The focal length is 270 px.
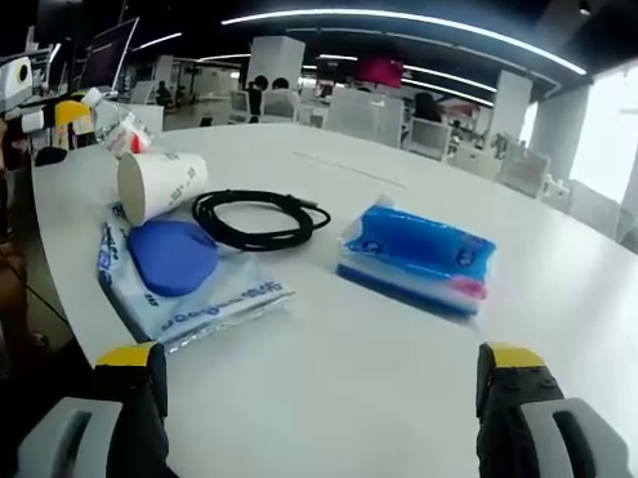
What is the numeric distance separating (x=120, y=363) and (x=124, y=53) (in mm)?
872

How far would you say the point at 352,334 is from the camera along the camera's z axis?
0.620 feet

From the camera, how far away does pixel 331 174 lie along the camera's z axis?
536 mm

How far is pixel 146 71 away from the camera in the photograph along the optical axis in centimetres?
382.5

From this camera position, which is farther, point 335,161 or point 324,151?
point 324,151

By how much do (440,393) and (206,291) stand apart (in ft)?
0.58

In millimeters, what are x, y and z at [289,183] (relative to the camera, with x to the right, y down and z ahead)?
(-50, -93, 451)

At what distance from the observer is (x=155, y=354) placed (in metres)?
0.08

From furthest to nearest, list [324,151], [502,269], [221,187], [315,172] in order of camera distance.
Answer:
[324,151]
[315,172]
[221,187]
[502,269]

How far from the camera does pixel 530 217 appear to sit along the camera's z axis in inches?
23.03

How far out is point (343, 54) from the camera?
4221 millimetres

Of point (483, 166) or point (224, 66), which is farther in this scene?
point (224, 66)

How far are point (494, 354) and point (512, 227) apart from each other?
20.14 inches

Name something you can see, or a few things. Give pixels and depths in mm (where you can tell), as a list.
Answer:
- black cable (253,219)
- plastic bag (184,313): 152 mm
- red label (135,143)
- white table (395,338): 190 mm
- blue tissue pack (415,258): 234 mm

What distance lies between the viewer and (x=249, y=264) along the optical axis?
0.22 metres

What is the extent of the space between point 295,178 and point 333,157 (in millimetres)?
244

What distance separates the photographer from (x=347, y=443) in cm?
11.5

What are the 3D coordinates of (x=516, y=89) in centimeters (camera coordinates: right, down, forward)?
(378.6, -279.9, 360.8)
